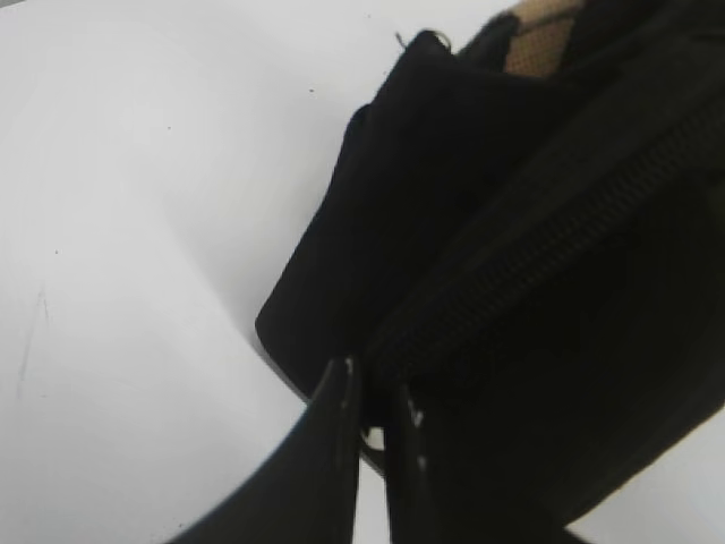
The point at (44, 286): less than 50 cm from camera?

Yes

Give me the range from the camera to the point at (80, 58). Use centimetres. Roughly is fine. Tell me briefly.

Around 31 cm.

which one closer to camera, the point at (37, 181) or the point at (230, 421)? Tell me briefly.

That's the point at (230, 421).

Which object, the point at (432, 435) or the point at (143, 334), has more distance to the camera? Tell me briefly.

The more distant is the point at (143, 334).

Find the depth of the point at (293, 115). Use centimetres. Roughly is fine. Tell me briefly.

Around 32 cm.

